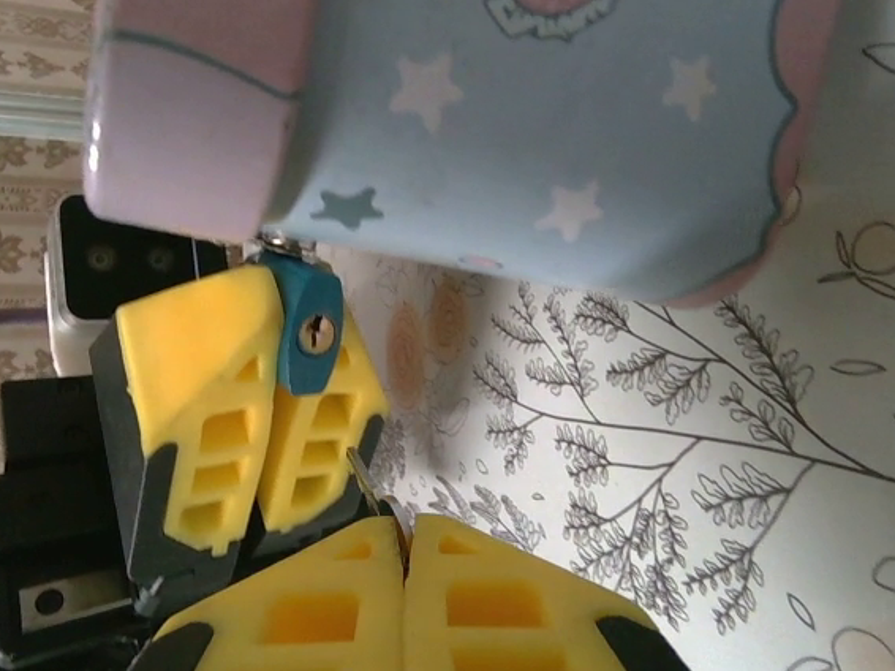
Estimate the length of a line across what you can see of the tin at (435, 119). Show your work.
True size ~ 7.8 cm
Edges: (86, 119), (810, 119)
Size in the image = 810 - 86 = 724 px
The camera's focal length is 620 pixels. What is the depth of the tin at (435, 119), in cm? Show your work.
Depth = focal length * true size / size in the image = 620 * 7.8 / 724 = 6.7 cm
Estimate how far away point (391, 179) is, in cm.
6.5
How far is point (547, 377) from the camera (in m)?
0.15
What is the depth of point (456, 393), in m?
0.20
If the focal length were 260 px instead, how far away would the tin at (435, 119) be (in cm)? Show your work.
Depth = focal length * true size / size in the image = 260 * 7.8 / 724 = 2.8 cm
